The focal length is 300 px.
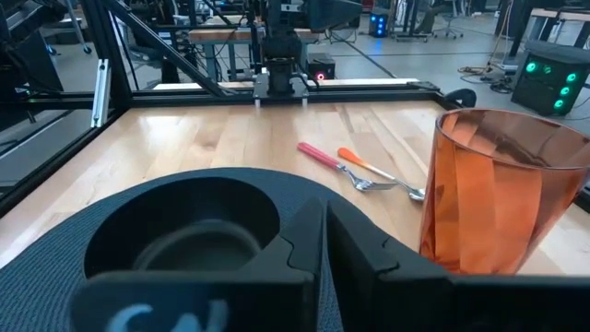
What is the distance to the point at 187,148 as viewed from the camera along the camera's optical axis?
1.649 ft

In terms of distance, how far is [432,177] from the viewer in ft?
0.683

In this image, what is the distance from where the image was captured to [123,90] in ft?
2.104

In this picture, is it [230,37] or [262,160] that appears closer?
[262,160]

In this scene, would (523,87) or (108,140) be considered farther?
(523,87)

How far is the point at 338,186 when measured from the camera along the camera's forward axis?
1.350 feet

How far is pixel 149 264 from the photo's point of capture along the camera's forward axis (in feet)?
0.940

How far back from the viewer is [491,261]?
0.639ft

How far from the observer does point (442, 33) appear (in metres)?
5.154

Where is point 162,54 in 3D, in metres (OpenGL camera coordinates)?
(-0.282, 0.241, -0.636)

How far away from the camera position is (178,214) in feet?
1.071

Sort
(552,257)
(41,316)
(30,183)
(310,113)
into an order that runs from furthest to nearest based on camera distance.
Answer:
1. (310,113)
2. (30,183)
3. (552,257)
4. (41,316)

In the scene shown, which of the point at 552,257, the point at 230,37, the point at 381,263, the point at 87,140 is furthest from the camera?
the point at 230,37

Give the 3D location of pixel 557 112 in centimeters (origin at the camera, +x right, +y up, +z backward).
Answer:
(268.6, 57.0, -303.6)

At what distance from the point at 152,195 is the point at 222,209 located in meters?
0.074

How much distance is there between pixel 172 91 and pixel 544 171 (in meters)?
0.704

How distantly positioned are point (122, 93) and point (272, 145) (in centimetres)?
37.6

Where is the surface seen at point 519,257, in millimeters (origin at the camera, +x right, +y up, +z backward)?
(146, -58, -192)

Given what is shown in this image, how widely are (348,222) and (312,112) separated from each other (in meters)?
0.571

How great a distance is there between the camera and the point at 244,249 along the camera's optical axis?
0.307 meters

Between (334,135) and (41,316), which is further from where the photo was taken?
(334,135)

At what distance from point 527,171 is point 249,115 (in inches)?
20.61

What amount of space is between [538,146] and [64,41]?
5770mm
